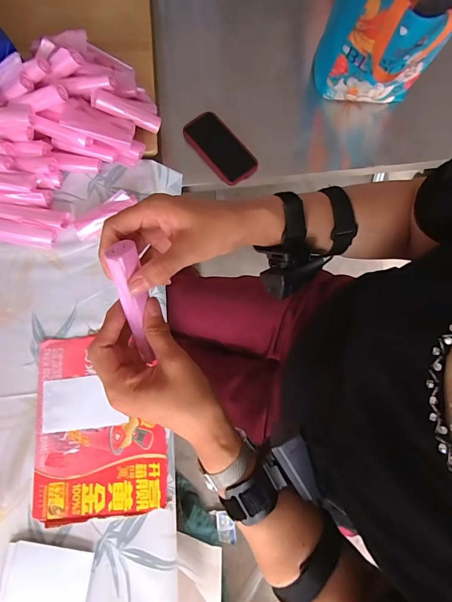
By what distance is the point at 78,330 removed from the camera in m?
0.598

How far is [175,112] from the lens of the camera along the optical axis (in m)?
0.796

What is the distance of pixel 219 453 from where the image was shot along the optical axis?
30.0cm

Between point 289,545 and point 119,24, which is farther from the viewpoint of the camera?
point 119,24

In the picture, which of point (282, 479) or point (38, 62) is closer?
point (282, 479)

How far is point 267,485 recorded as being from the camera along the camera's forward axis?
0.314 metres

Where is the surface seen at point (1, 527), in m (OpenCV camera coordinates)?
(-0.336, 0.338, 0.529)

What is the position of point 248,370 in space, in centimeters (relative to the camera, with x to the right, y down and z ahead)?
(3.7, 11.4, 58.5)

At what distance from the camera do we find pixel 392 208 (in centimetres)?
36.5

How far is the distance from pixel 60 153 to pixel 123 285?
501 mm

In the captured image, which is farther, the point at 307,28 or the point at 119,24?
the point at 307,28

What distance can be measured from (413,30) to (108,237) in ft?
2.103

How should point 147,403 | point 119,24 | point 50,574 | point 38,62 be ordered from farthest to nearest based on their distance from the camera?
point 119,24, point 38,62, point 50,574, point 147,403

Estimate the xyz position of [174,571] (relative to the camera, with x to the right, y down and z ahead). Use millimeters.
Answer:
(-76, 398, 530)

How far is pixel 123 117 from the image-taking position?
0.641 metres

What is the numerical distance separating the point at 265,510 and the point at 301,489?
0.041m

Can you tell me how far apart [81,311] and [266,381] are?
341mm

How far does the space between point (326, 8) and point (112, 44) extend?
0.568m

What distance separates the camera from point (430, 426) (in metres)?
0.217

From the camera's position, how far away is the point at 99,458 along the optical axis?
1.829 ft

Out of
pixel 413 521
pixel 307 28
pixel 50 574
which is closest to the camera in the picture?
pixel 413 521

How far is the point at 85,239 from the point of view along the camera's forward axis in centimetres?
62.4

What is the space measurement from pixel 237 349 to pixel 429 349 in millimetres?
413
